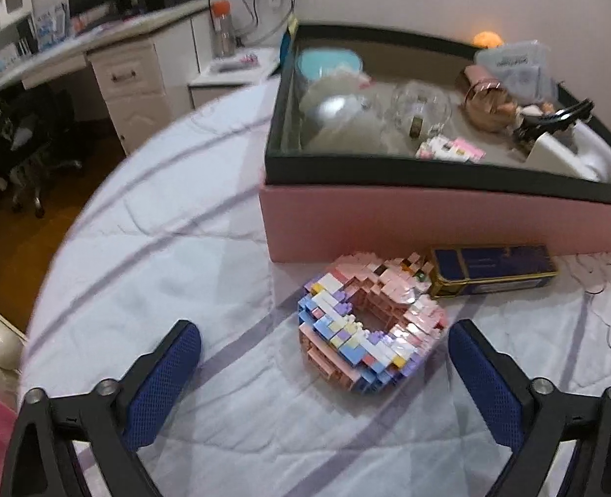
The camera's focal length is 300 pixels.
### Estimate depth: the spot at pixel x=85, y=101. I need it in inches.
About 58.2 in from the camera.

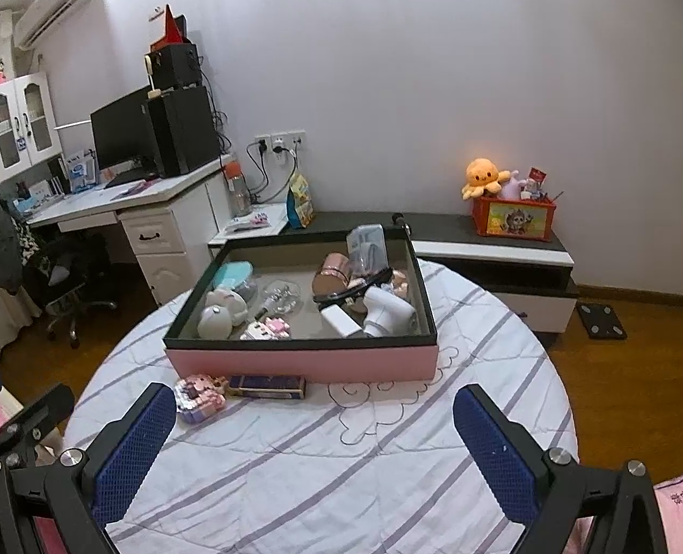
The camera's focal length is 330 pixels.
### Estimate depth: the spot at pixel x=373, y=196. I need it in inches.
About 58.4 in from the camera.

